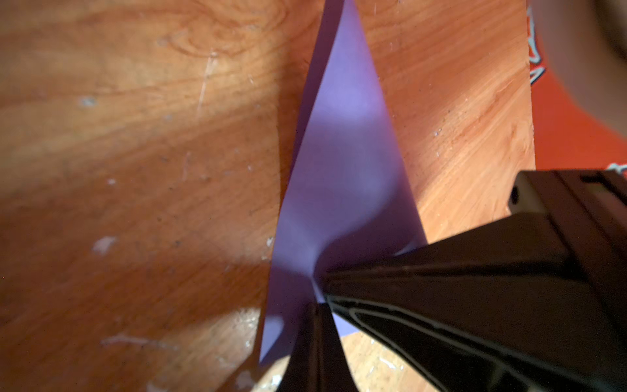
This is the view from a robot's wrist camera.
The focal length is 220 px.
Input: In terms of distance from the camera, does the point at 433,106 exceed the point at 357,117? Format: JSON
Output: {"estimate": true}
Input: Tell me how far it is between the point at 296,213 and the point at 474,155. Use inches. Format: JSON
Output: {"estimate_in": 7.9}
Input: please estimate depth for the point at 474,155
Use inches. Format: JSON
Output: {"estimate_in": 8.2}
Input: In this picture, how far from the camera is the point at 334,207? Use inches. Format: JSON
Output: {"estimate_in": 3.9}
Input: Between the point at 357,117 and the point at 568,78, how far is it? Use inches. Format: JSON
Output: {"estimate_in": 18.9}
